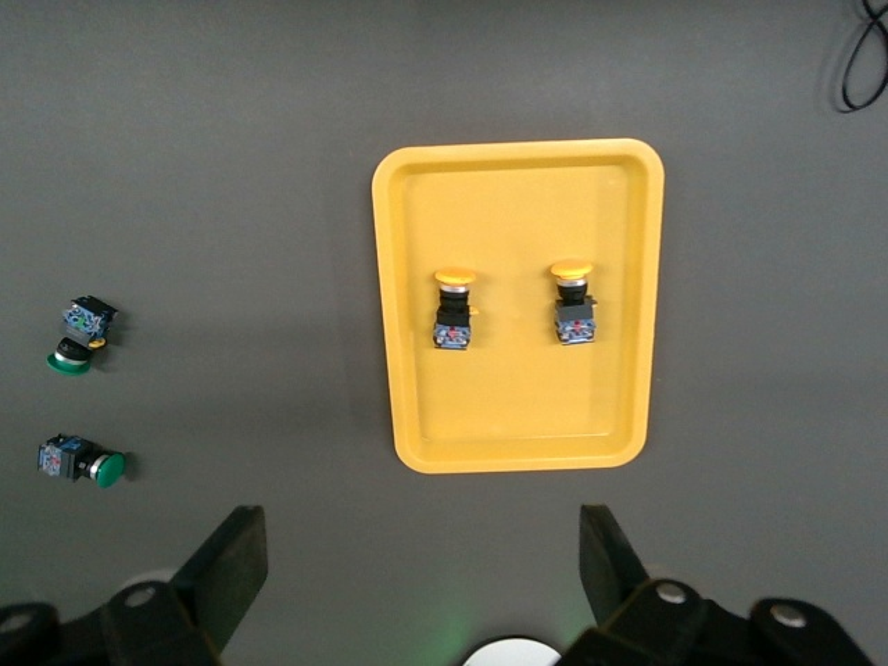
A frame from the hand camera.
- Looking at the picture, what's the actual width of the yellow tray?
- 0.263 m.
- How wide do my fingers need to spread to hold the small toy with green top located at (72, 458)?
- 0.045 m.
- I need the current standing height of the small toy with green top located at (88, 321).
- 0.033 m.
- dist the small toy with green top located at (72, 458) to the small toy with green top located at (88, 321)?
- 0.163 m.
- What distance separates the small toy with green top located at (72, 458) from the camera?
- 0.585 m.
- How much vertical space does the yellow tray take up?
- 0.031 m.
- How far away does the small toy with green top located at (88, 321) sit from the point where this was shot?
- 0.541 m.
